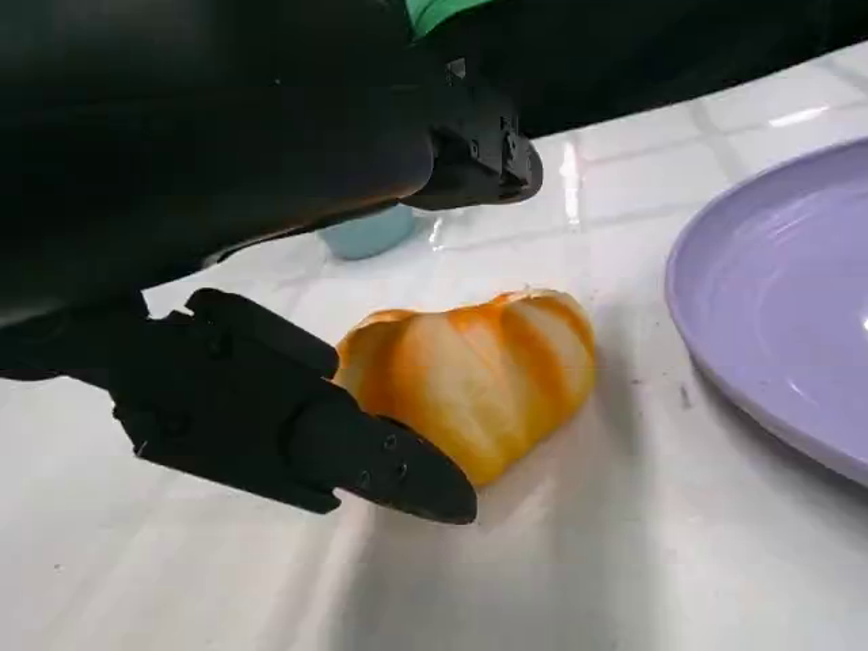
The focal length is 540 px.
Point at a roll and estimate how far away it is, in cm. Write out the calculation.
Pixel: (475, 381)
Opposite edges: (457, 308), (482, 485)
Size in the image = sqrt((482 - 457)**2 + (485 - 308)**2) = 179 px
Physical size ~ 5.8 cm
Depth = focal length * physical size / size in the image = 540 * 5.8 / 179 = 17.5 cm
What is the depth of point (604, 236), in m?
0.293
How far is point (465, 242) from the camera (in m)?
0.343
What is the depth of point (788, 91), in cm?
38.0
